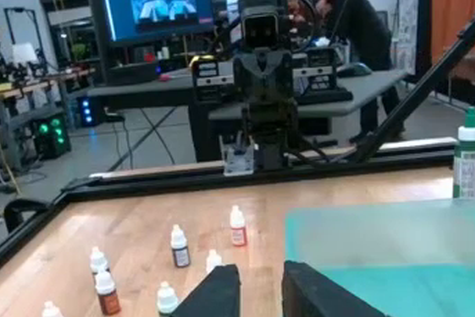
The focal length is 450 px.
From the camera's perspective, should a hand pushing the white cap near column 165, row 288 sideways toward the gripper start on its right or left side? left
If the bottle near column 51, row 316 were pushed straight away from the white cap near column 165, row 288, which way would it move from the camera's view, right or left? left
Which way, right or left, is the wrong direction to pan the camera to centre the bottle near column 51, row 316? right
